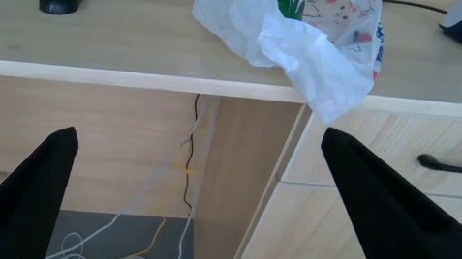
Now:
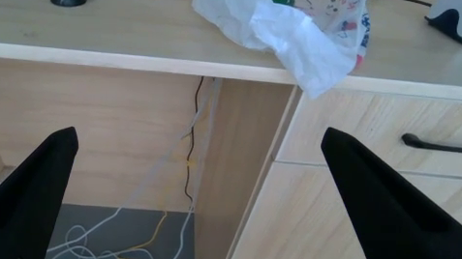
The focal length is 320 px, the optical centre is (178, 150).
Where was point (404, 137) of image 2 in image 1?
[420, 158]
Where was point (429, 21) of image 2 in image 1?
[444, 30]
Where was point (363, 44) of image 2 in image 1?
[378, 58]
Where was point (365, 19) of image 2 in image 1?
[378, 30]
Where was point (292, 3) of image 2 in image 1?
[301, 12]
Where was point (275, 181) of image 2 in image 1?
[280, 201]
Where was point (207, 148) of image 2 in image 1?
[207, 155]
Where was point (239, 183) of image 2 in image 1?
[241, 198]
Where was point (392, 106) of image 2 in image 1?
[409, 126]
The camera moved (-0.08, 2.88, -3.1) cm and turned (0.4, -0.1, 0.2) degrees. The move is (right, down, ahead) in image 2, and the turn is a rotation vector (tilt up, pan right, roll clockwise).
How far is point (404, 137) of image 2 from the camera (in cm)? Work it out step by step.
Match in image 1: (420, 158)
Lens distortion: small
Without the rotation = (420, 158) rotated by (-0.4, 0.1, -0.2) degrees = (421, 159)
Parallax in y = 159 − 137 = 22 px
Pixels from centre = 159 − 150 = 9 px
Depth = (focal length × move down − pixels from centre × move ahead) / parallax = (320 × 2.88 − 9 × (-3.1)) / 22 = (921.6 − (-27.9)) / 22 = 949.5 / 22 = 43.2 cm
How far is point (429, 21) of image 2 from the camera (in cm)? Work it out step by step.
Match in image 1: (444, 30)
Lens distortion: small
Without the rotation = (444, 30) rotated by (-0.4, 0.1, -0.2) degrees = (444, 31)
Parallax in x = 444 − 429 = 15 px
Pixels from centre = 444 − 178 = 266 px
Depth = (focal length × move right − pixels from centre × move ahead) / parallax = (320 × (-0.08) − 266 × (-3.1)) / 15 = (-25.6 − (-824.6)) / 15 = 799 / 15 = 53.3 cm
